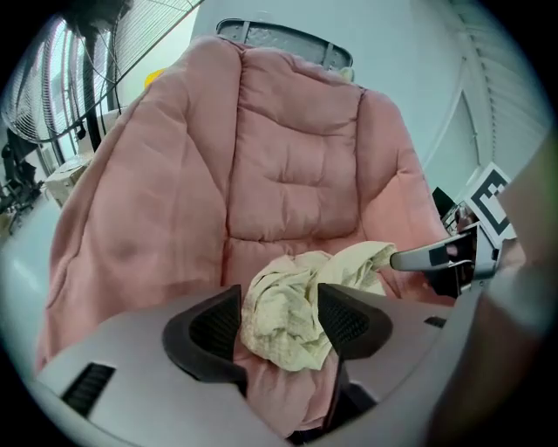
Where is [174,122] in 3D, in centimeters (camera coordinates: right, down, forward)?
(-14.4, -13.8, 12.7)

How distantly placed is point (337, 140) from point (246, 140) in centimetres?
25.2

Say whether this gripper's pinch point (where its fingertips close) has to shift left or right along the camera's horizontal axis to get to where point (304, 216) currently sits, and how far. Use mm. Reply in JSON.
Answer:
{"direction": "right", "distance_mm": 56}

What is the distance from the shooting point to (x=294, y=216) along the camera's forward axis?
1.050 feet

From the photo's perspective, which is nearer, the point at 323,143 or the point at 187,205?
the point at 187,205

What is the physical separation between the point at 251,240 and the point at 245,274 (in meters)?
0.081

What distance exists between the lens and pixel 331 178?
33.5cm

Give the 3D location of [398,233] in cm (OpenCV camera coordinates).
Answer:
(28.5, 2.7, 25.2)

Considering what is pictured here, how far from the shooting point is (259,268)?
25.5cm

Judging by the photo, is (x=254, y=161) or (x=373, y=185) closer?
(x=254, y=161)

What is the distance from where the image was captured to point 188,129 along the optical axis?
153 millimetres

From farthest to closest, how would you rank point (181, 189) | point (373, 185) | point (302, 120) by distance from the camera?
point (373, 185) > point (302, 120) > point (181, 189)

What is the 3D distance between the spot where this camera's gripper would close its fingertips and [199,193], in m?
0.153

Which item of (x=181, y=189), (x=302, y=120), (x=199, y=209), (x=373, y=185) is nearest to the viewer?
(x=181, y=189)

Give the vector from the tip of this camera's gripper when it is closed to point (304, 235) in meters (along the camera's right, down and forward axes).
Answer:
(0.059, -0.019, 0.232)

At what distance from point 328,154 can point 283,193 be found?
168mm

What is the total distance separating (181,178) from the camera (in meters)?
0.133

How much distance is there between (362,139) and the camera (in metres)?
0.324

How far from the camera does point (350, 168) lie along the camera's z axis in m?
0.335

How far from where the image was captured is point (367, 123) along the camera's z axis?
1.000 ft

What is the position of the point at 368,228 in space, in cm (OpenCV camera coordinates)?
(24.7, 1.7, 32.6)

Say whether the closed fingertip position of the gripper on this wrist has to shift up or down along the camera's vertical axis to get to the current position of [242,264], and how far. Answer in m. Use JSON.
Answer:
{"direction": "down", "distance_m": 0.029}

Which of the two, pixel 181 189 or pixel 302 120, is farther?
pixel 302 120

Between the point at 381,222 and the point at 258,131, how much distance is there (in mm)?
376

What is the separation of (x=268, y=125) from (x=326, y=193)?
0.226m

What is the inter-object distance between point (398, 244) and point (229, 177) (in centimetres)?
40.7

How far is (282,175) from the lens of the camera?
0.307m
